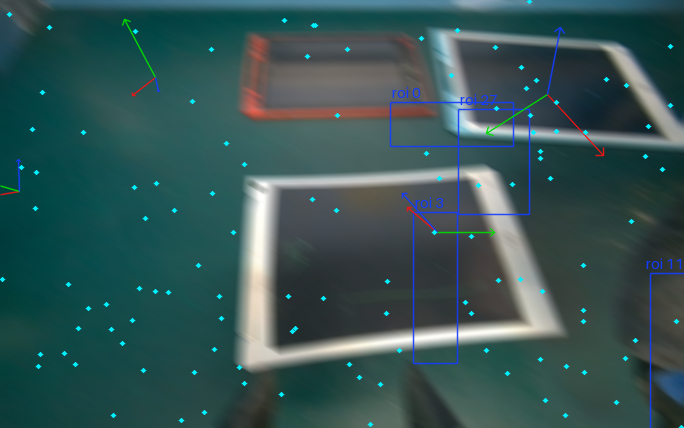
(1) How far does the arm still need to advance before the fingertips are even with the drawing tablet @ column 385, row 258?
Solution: The drawing tablet @ column 385, row 258: 0.114 m.
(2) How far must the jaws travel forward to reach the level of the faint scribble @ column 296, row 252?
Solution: The faint scribble @ column 296, row 252: 0.116 m.
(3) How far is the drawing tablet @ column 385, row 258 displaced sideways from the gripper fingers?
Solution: Looks like 0.042 m right.
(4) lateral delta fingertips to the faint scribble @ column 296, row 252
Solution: That's 0.036 m left.
